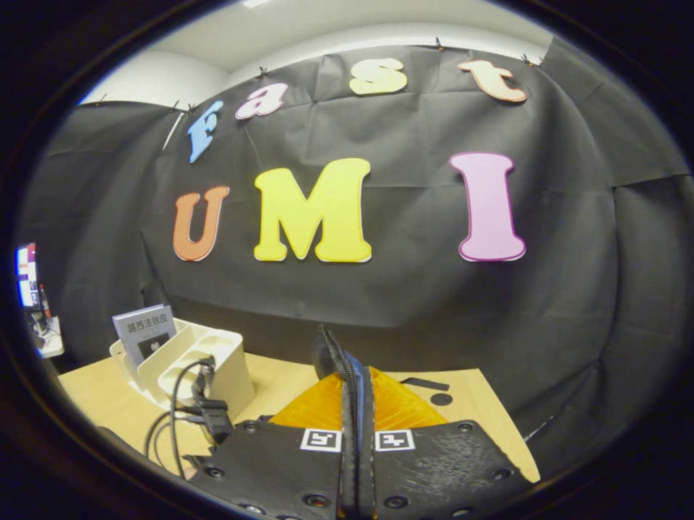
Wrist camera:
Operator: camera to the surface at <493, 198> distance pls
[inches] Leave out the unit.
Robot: 19.3
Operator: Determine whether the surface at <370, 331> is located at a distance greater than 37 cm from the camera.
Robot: Yes
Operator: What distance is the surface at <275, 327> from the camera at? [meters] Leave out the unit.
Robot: 0.666
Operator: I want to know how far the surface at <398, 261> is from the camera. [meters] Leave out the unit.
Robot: 0.577
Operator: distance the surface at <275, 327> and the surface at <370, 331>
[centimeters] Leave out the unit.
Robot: 28.7
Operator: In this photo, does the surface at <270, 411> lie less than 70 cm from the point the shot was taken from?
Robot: Yes
